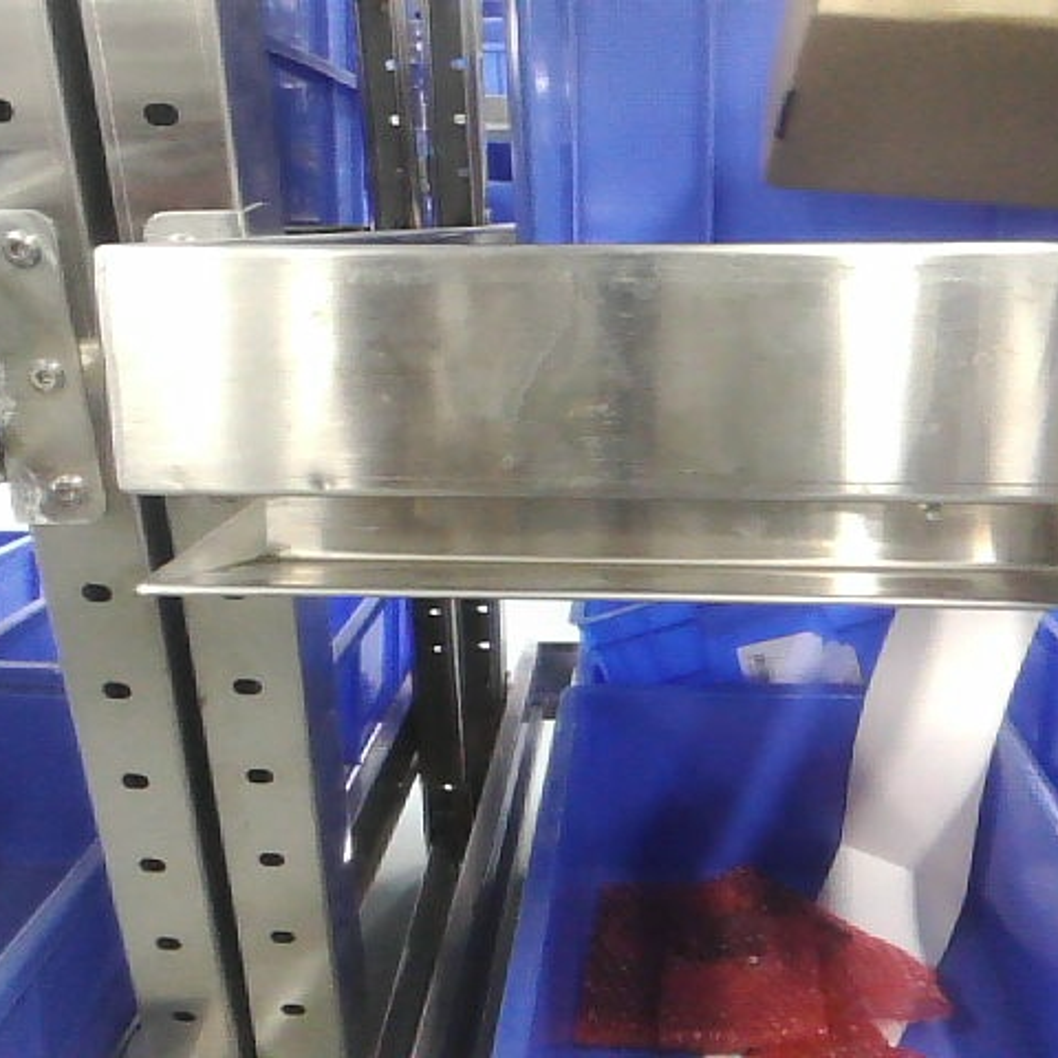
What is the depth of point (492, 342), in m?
0.295
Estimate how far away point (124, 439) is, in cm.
30.7
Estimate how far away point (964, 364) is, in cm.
28.8
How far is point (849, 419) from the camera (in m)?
0.293
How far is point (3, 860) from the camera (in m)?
0.968
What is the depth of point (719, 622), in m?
0.921
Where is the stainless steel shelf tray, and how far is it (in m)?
(911, 424), 0.293 m
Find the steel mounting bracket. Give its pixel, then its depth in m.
(20, 300), 0.419 m
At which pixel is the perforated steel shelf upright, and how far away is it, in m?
(201, 796), 0.514 m
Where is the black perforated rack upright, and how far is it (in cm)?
(422, 65), 101.0 cm
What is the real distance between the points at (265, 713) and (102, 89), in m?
0.269
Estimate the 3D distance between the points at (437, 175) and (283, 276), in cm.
82.0
